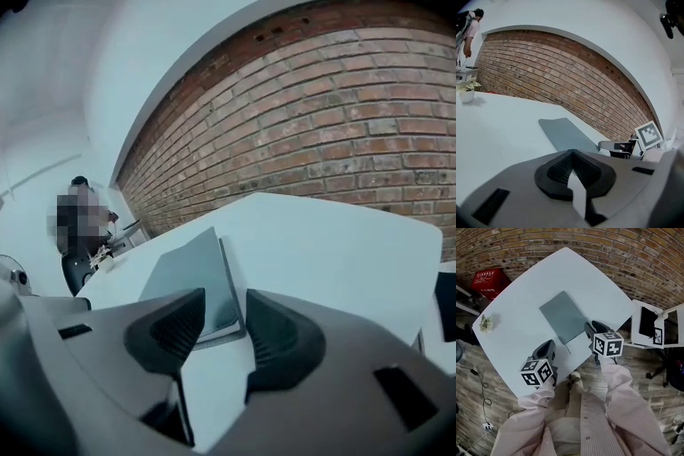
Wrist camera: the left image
### Can you tell how far the spot at <318, 294> is from the camera in centimetres? A rough figure will do. Answer in a sentence.
It's about 11 cm away.

### The notebook at <192, 276> is how far from the camera in centimetres? A rough figure will do. Tell me briefly.
Around 17 cm.

### What depth does the camera see the spot at <194, 181> at in centimetres? A rough figure will do. Tell me briefly.
About 77 cm from the camera.

### depth of the spot at <340, 179>
Use centimetres. A rough figure will do. Answer in a sentence.
It's roughly 38 cm from the lens.

### what depth is the spot at <250, 132> at
Use centimetres. A rough figure will do. Answer in a sentence.
I'd estimate 47 cm.

### Can you tell how far the spot at <248, 100> is from the camera in centimetres? A rough figure will do. Answer in a sentence.
I'd say 40 cm.

